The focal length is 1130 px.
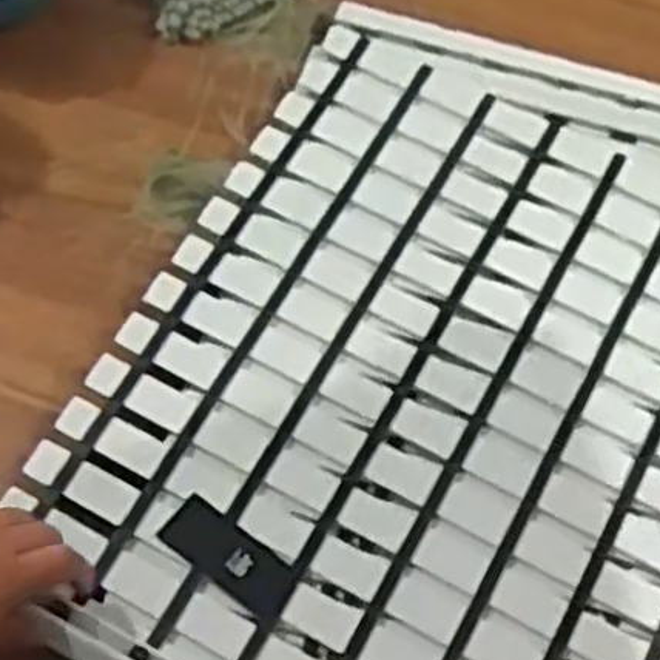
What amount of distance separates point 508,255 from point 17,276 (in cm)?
36.7

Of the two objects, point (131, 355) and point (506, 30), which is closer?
point (131, 355)

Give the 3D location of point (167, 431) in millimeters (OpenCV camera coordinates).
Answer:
(-111, 69, 761)

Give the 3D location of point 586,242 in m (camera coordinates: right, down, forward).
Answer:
(0.187, -0.062, 0.870)

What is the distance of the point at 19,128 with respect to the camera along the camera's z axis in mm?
920

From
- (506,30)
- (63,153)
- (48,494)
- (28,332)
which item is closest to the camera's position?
(48,494)

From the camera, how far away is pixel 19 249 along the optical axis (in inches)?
33.70

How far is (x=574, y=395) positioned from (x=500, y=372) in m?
0.053

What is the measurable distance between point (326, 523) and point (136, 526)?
0.408 ft

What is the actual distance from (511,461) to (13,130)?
478mm

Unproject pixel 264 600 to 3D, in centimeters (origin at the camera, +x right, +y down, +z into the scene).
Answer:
(-4.1, 17.2, 70.3)

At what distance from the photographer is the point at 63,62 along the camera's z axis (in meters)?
0.965

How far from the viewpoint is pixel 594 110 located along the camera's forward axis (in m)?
0.945

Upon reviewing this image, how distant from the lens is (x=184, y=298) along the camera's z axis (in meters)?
0.821

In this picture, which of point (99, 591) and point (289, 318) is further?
point (289, 318)

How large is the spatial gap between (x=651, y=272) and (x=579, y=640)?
0.293m

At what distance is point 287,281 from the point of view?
2.744 feet

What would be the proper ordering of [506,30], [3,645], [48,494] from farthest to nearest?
[506,30]
[48,494]
[3,645]

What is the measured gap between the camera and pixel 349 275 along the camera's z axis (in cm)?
84.2

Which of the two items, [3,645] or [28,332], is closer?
[3,645]

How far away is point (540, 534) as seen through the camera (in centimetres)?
74.7

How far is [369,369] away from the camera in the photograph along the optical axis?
80.3 cm

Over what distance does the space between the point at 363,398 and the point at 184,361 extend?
129 mm
